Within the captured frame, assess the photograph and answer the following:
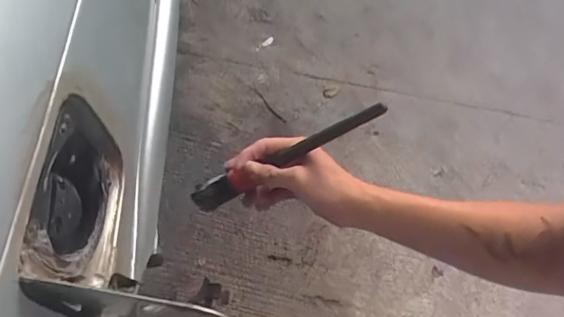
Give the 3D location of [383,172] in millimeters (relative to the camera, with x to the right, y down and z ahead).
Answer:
(316, 44, 1456)

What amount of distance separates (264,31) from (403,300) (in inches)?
40.98

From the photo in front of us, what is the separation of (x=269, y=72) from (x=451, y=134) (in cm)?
63.7

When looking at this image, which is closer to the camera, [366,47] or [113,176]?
[113,176]

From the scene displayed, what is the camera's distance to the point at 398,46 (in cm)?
167.1

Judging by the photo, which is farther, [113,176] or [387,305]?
[387,305]

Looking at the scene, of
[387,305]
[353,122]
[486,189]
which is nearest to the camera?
[353,122]

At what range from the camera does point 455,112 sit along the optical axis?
5.099 ft

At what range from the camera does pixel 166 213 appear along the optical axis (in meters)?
1.235

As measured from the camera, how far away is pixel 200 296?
1.311ft

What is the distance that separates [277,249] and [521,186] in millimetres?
771

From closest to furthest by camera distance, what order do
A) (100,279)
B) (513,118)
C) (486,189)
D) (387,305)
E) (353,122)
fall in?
(353,122) → (100,279) → (387,305) → (486,189) → (513,118)

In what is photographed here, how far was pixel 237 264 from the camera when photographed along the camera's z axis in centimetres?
123.5

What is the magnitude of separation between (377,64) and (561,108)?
0.638 m

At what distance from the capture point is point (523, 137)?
1.542m

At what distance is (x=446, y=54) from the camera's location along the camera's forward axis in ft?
5.217

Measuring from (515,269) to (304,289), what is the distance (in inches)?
32.91

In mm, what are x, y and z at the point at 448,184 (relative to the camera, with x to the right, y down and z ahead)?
(503, 78, 1418)

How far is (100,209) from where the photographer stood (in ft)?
1.738

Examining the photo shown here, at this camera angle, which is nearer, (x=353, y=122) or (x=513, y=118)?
(x=353, y=122)

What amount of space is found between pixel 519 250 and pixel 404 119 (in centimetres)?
110.3

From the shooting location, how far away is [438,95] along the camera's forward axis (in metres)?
1.555

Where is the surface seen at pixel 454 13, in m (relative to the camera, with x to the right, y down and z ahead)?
(0.600, -0.505, 1.631)
